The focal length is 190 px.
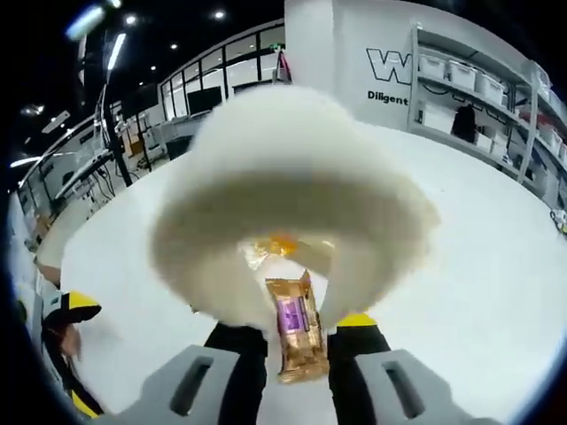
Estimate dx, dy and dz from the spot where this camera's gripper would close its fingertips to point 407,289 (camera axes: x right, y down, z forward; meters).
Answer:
(0.097, 0.009, 0.018)

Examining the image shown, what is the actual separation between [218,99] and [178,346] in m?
3.002

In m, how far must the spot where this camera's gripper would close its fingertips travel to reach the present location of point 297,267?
0.049

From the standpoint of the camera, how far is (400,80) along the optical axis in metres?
1.484

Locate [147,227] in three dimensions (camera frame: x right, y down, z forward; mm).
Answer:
(-237, 9, 235)

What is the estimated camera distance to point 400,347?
0.341 feet

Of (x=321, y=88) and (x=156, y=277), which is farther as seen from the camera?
(x=321, y=88)

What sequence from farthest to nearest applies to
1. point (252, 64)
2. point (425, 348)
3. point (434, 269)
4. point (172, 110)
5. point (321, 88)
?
point (172, 110) → point (252, 64) → point (321, 88) → point (434, 269) → point (425, 348)

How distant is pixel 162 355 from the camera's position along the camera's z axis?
9.9 centimetres

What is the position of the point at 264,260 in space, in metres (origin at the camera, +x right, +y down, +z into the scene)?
(-0.029, 0.039, 0.183)

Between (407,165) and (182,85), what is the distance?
5.870 meters

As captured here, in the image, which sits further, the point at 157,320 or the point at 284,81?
the point at 284,81

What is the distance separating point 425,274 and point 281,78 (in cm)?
255.0

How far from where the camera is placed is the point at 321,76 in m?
1.765

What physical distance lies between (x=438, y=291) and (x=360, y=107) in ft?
8.260

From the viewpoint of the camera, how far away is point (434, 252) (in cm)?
17.4

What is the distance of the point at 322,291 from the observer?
15.3 cm

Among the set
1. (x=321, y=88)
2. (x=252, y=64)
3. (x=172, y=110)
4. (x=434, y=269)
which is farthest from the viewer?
(x=172, y=110)

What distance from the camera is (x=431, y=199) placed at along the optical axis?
25.9 centimetres

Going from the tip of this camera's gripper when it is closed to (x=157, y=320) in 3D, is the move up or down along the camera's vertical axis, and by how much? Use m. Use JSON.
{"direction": "down", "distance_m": 0.040}

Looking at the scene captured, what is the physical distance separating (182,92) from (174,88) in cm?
46.9

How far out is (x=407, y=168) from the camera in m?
0.357

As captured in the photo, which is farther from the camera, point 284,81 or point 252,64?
point 252,64

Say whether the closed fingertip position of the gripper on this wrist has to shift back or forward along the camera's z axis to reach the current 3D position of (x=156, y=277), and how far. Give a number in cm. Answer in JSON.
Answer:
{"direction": "forward", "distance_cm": 3.7}

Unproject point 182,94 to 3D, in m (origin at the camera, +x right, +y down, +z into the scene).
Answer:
(-3.148, -3.598, 3.648)

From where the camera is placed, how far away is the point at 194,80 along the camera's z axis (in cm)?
323.4

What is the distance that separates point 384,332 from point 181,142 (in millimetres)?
2614
